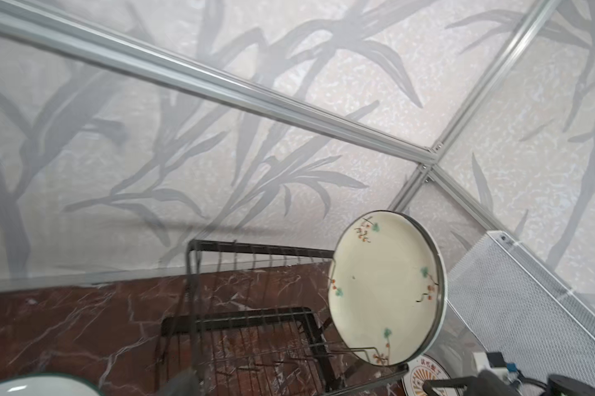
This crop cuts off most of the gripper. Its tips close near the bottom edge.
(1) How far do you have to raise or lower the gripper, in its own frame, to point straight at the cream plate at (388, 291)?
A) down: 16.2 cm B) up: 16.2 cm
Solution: A
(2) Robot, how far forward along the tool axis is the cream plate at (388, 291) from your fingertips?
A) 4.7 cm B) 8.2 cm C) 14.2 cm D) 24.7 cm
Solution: D
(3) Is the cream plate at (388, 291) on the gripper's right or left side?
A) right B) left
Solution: A
